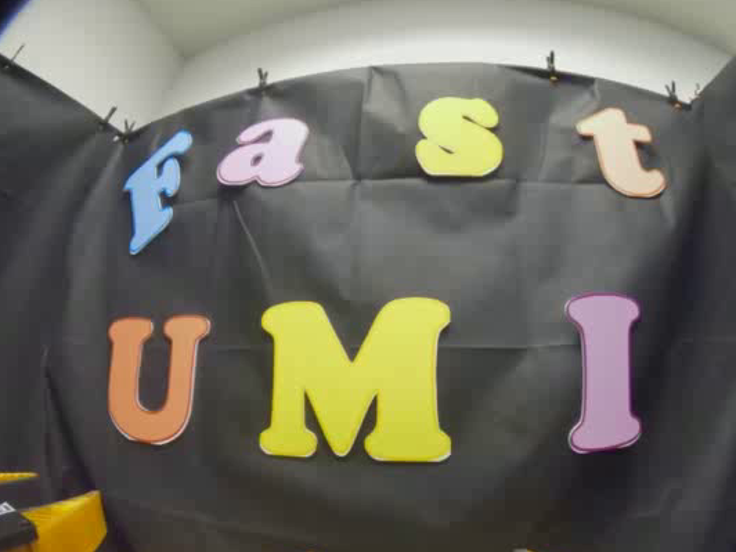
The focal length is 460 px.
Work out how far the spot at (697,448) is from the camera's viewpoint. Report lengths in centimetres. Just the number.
69.8
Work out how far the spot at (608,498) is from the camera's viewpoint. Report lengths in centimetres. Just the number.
69.4
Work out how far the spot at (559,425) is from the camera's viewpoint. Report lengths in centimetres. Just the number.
75.8
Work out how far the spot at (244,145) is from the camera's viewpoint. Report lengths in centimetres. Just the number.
115.2
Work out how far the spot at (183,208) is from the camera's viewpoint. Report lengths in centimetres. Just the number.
115.2
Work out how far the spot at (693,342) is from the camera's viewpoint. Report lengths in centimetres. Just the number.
78.9
